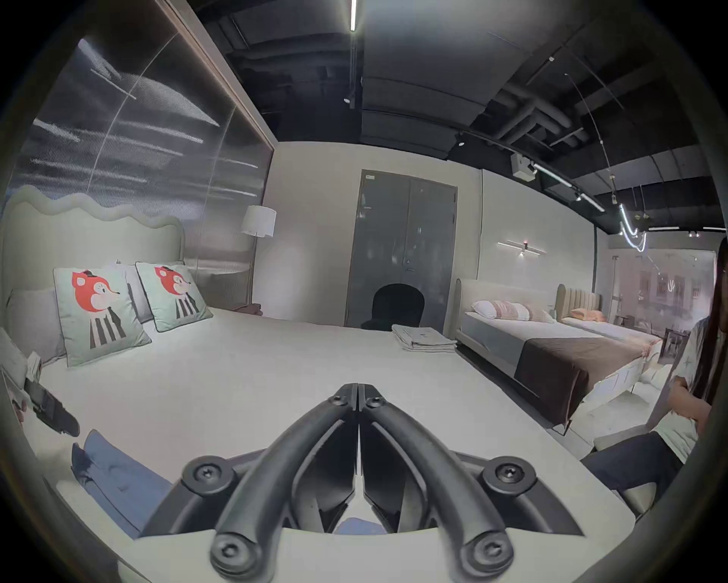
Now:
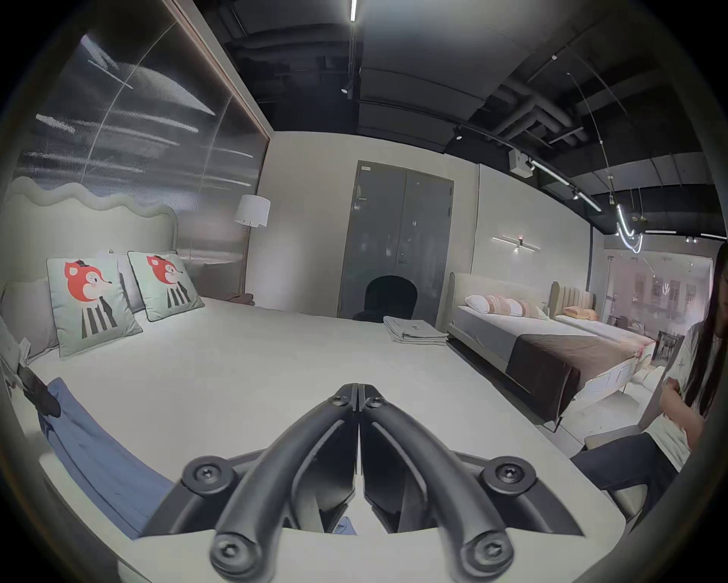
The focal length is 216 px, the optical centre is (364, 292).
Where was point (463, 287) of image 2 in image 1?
[470, 293]
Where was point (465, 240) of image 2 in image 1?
[470, 245]
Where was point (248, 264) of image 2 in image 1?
[255, 274]
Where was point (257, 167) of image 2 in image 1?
[262, 178]
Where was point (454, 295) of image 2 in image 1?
[461, 302]
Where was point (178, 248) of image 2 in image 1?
[185, 258]
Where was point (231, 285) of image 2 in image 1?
[238, 295]
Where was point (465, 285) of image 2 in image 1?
[471, 291]
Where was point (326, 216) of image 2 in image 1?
[332, 225]
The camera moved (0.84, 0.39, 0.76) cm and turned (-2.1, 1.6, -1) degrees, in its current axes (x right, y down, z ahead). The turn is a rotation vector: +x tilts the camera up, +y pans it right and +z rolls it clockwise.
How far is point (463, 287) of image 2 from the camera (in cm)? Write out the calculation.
Match in image 1: (470, 293)
Lens distortion: too large to triangulate
Depth: about 279.4 cm
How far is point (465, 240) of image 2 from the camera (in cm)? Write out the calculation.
Match in image 1: (470, 245)
Lens distortion: too large to triangulate
Depth: about 293.4 cm
